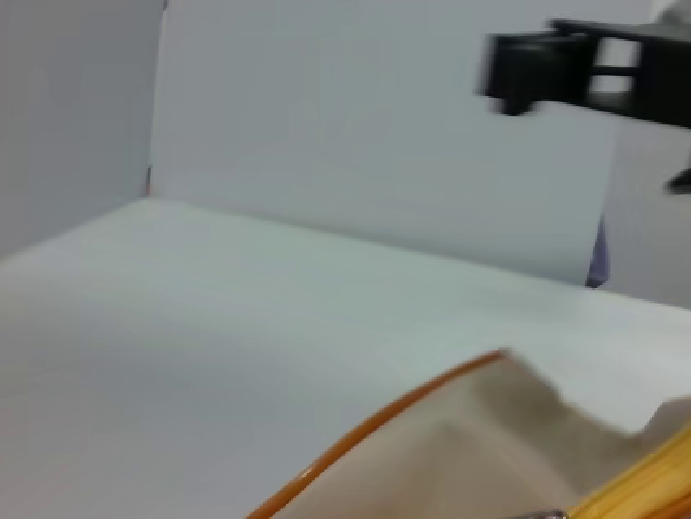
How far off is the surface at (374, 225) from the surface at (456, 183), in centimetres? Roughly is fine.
8 centimetres
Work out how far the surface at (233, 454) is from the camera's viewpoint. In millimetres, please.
493 millimetres
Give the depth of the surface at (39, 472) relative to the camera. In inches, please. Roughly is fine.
18 inches
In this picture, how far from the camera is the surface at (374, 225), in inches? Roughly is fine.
35 inches
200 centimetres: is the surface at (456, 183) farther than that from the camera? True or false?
false
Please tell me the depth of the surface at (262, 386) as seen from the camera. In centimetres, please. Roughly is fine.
57 centimetres
